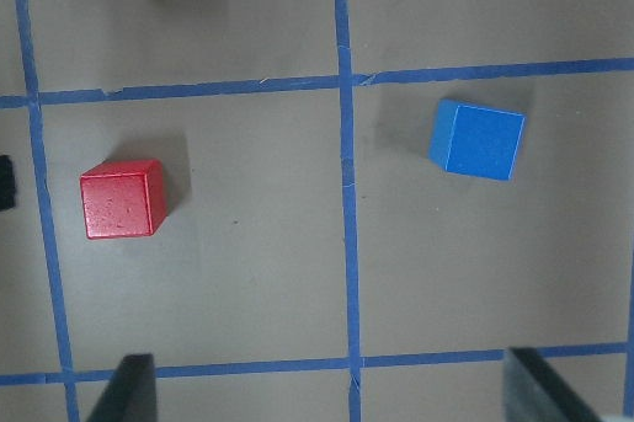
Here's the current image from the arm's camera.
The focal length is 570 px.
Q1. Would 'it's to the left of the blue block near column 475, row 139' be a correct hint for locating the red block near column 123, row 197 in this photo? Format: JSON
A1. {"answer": "yes"}

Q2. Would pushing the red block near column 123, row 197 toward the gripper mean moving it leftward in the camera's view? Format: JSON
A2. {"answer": "no"}

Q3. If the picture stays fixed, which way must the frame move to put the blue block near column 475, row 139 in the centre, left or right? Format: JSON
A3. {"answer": "right"}

